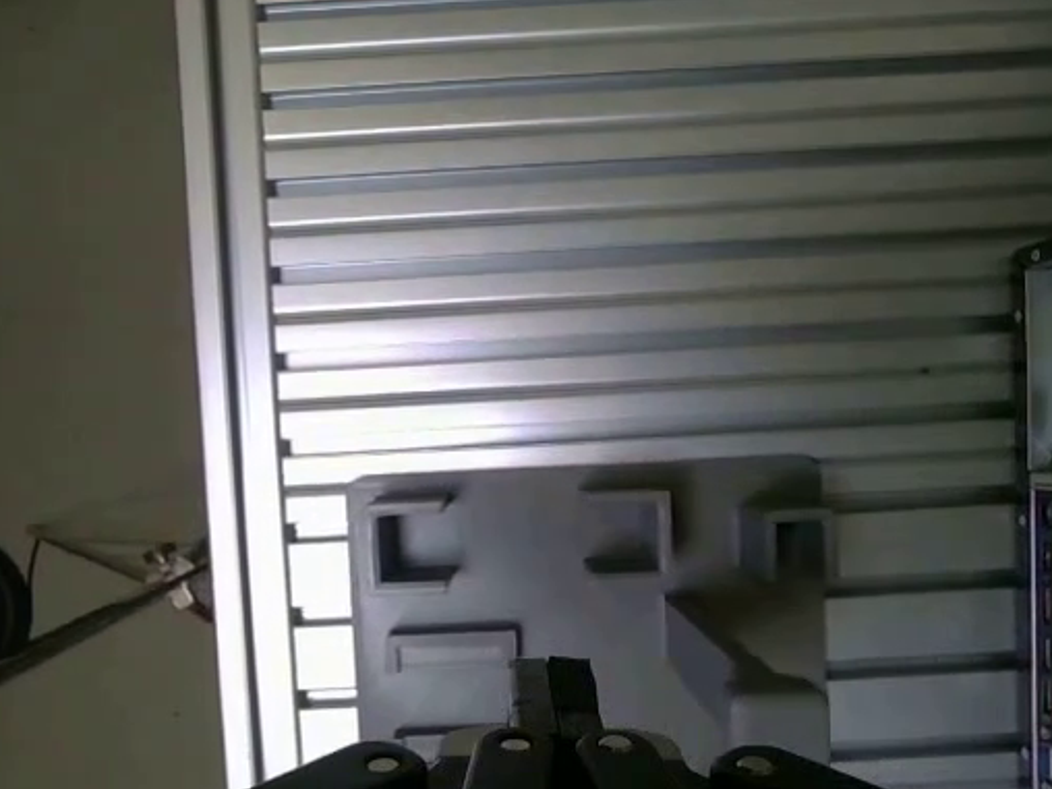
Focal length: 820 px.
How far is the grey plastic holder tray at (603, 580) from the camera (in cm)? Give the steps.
Physical span ≈ 21.5 cm
Edges: (357, 630), (822, 606)
Span in pixels = √((822 − 357)² + (630 − 606)²) = 466 px
Distance from the camera = focal length × physical span ÷ span in pixels = 820 × 21.5 ÷ 466 = 37.8 cm
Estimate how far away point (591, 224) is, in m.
0.373
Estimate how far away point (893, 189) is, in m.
0.370
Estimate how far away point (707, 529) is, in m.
0.373
